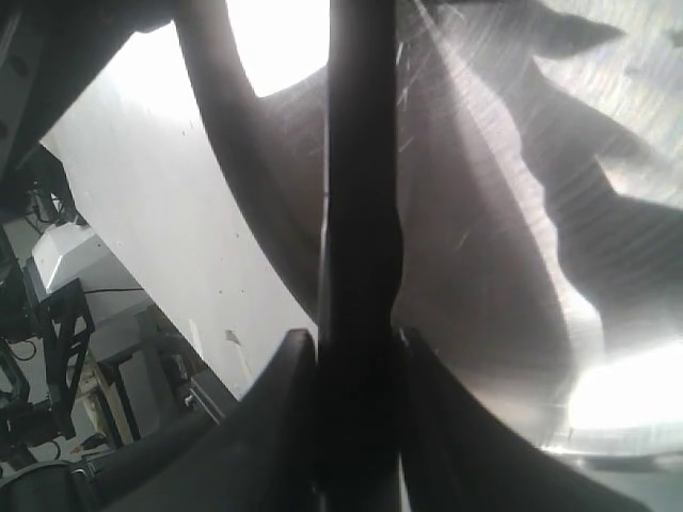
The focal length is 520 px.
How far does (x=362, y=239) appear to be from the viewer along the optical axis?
10.1cm

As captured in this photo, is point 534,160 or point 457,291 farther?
point 457,291

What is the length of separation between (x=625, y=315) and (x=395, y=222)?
0.172ft

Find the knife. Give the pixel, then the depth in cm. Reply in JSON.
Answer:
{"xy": [361, 191], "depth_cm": 10.1}

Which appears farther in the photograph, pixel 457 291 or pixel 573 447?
pixel 457 291

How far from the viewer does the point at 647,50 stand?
9.3 centimetres

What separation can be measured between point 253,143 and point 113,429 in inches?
123.79

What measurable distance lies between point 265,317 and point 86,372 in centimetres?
303.9

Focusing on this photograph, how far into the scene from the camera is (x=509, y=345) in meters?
0.139

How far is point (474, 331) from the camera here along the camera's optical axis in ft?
0.488

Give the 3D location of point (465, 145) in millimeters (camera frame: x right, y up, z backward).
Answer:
(32, 22, -133)

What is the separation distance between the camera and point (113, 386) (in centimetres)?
296.7

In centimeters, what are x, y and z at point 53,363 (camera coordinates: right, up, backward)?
(-77.2, -35.0, -143.1)

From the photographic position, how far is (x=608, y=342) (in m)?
0.114

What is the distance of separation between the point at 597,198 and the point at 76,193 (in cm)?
90.9

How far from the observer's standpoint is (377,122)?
0.330 ft

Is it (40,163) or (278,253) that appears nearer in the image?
(278,253)

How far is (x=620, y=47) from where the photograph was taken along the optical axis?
96 mm
